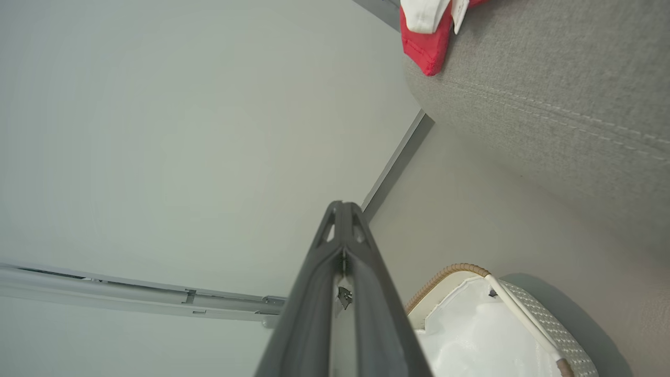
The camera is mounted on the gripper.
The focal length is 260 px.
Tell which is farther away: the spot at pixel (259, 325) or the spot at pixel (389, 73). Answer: The spot at pixel (259, 325).
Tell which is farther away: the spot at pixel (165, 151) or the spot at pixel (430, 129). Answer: The spot at pixel (430, 129).
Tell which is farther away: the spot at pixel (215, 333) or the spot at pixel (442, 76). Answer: The spot at pixel (215, 333).
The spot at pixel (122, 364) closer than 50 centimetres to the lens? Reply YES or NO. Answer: NO.
